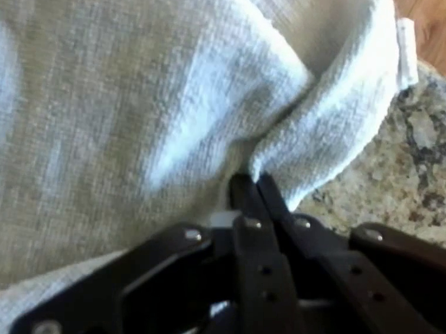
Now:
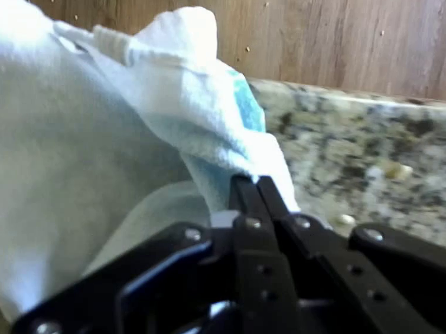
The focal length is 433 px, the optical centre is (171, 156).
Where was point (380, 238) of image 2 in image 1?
on the gripper
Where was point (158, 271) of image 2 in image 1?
on the gripper
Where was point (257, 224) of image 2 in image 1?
on the gripper
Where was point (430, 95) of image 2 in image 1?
hidden
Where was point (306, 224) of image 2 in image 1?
on the gripper
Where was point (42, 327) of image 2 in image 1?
on the gripper
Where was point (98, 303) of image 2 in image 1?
on the gripper
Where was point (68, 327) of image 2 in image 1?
on the gripper
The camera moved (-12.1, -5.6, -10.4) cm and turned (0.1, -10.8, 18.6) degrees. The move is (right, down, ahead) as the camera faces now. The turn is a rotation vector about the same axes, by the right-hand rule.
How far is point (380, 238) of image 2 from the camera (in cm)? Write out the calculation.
Same point in image 1: it moves with the camera, so can't triangulate
Depth by eye ≈ 11.7 cm
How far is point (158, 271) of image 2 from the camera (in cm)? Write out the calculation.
Same point in image 1: it moves with the camera, so can't triangulate
Depth by eye ≈ 10.3 cm
